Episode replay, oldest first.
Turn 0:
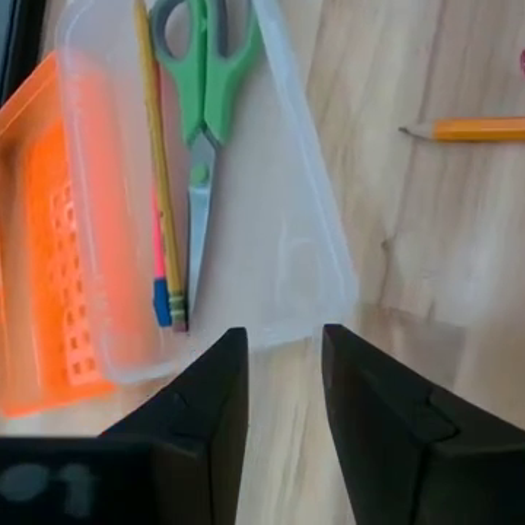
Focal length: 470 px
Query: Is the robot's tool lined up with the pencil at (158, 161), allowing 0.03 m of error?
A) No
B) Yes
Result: A
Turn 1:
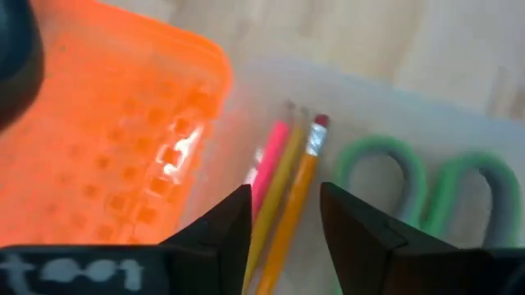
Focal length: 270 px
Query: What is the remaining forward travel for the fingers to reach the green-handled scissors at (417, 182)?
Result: 0.011 m
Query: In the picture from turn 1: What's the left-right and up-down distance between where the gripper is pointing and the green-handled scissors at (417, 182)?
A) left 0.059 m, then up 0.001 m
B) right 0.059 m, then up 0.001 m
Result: B
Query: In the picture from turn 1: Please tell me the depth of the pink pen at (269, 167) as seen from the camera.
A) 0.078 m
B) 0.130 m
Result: B
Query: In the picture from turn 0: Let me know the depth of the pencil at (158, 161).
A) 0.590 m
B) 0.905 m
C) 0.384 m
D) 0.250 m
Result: D
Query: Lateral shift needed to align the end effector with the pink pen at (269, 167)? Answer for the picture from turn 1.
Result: left 0.008 m
